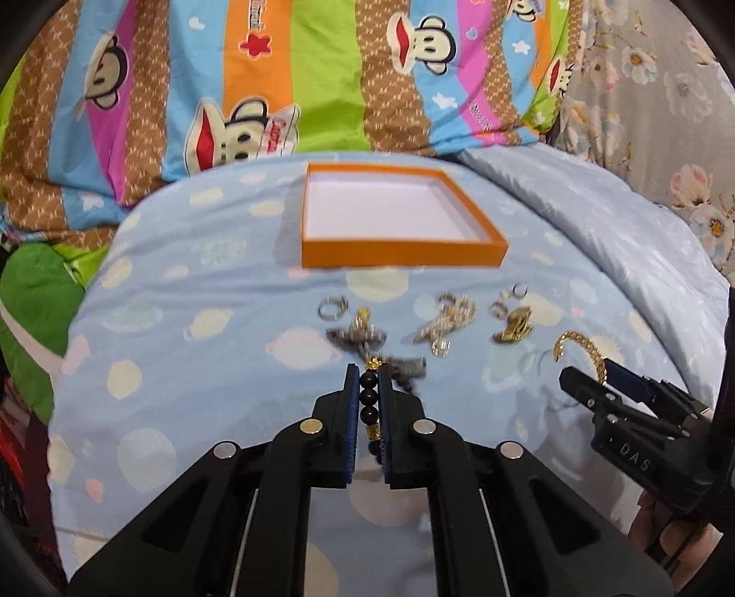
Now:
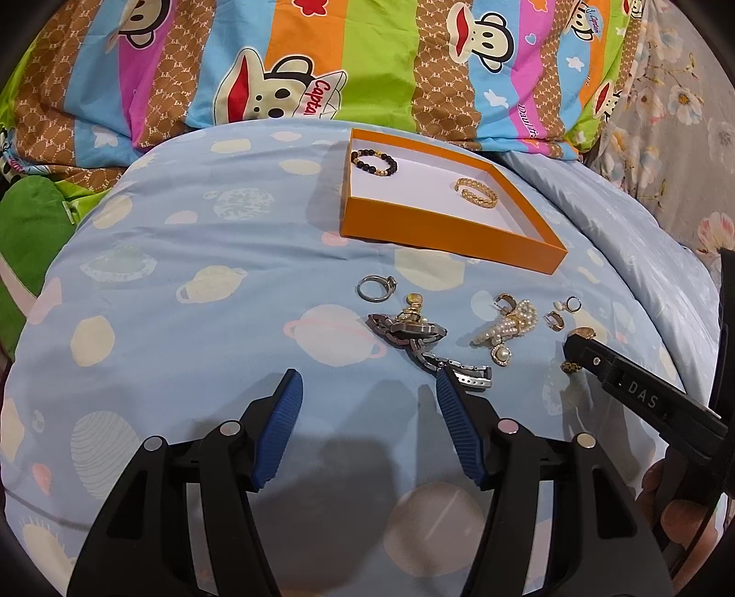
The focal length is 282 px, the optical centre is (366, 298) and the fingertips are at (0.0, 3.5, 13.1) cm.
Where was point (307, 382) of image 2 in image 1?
[284, 385]
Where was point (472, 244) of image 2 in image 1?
[416, 256]
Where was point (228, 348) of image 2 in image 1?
[226, 369]
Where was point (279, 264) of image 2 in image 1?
[256, 300]
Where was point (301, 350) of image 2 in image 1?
[278, 362]
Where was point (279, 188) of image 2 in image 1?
[250, 232]
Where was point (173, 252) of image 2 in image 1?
[174, 302]
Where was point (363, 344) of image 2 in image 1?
[324, 353]
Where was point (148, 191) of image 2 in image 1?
[143, 251]
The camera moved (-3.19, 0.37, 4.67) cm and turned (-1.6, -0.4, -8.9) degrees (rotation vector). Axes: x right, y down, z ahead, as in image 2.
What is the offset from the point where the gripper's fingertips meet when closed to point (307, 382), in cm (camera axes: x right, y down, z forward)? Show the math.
Same point in image 1: (284, 385)
Lens distortion: too large to triangulate
Depth by eye ~ 12.6 cm
Right of the camera ~ -2.8 cm
Down from the camera ~ 3.9 cm
Offset = (right, down, depth) - fingertips = (-2.8, 3.9, 12.6) - (0.0, 3.5, 13.1) = (-2.8, 0.4, -0.5) cm
Would closing now pinch that exact spot? maybe
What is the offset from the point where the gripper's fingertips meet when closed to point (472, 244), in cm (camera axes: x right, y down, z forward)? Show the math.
Same point in image 1: (416, 256)
Lens distortion: too large to triangulate
Depth by eye ~ 20.8 cm
Right of the camera ~ 8.3 cm
Down from the camera ~ -4.2 cm
Offset = (right, down, depth) - fingertips = (8.3, -4.2, 20.8) - (0.0, 3.5, 13.1) = (8.3, -7.7, 7.7) cm
Would closing now pinch that exact spot? no
